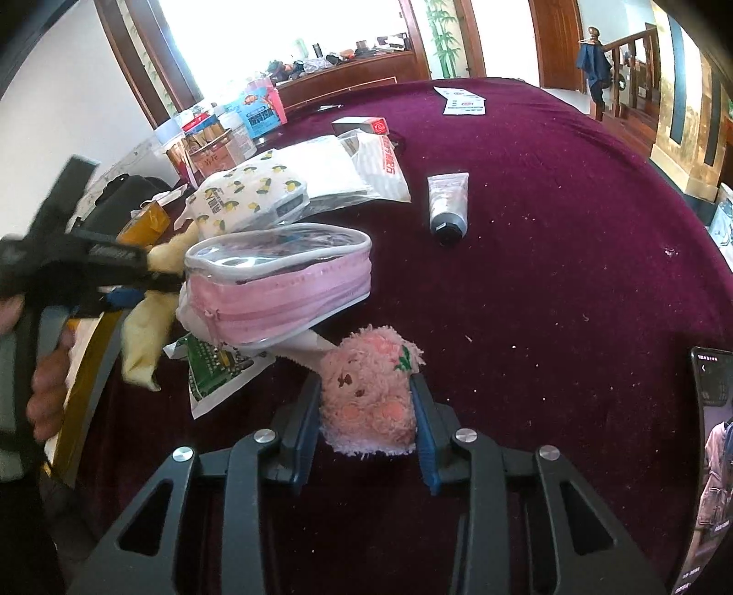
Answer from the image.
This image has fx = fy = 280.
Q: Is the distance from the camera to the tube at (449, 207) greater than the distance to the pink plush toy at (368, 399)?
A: Yes
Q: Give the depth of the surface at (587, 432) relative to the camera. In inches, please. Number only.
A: 3.4
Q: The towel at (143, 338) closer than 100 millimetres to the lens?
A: No
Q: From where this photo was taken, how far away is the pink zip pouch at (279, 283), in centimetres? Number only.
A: 11.0
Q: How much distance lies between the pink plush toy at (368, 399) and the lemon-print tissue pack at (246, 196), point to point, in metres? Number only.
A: 0.138
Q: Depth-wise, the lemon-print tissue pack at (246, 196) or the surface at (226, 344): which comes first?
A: surface at (226, 344)
